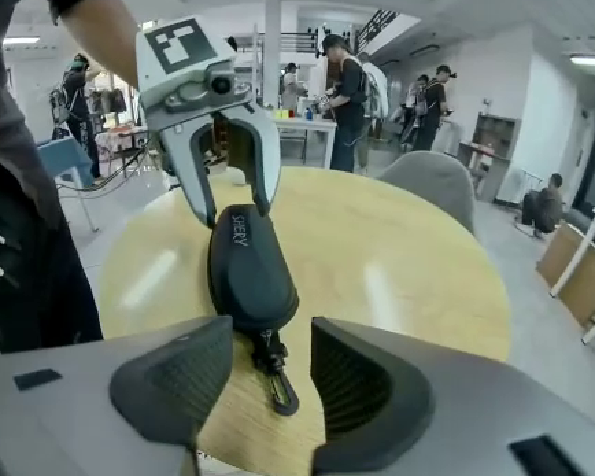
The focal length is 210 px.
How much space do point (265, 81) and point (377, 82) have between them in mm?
2007

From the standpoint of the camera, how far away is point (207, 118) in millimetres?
158

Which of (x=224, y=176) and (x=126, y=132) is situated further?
(x=126, y=132)

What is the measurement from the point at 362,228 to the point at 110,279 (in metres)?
0.349

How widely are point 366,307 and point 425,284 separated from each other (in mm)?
89

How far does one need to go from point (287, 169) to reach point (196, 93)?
0.417 meters

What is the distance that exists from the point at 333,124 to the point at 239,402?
1.880 m

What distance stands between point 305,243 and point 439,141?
467.8cm

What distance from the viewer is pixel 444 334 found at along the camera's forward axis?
173 millimetres

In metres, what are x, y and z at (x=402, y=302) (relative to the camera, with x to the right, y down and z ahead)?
(0.109, 0.068, 0.205)

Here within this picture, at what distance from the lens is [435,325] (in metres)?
0.181

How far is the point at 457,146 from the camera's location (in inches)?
123.01

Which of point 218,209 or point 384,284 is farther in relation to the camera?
point 218,209

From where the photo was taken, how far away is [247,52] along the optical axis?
2207 millimetres

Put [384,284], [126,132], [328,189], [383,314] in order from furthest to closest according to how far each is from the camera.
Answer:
[126,132]
[328,189]
[384,284]
[383,314]

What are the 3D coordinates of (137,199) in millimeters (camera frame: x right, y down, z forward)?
(-1768, -397, 1877)

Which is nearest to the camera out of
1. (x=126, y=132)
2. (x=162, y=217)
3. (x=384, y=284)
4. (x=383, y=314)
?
(x=383, y=314)

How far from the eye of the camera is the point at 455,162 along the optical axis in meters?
0.592

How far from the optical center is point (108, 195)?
6.200 feet

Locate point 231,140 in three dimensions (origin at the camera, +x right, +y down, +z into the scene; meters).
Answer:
(-0.066, -0.097, 0.186)

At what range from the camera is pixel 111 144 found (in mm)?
2029

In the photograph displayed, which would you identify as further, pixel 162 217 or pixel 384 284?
pixel 162 217

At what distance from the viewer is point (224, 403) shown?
0.117m
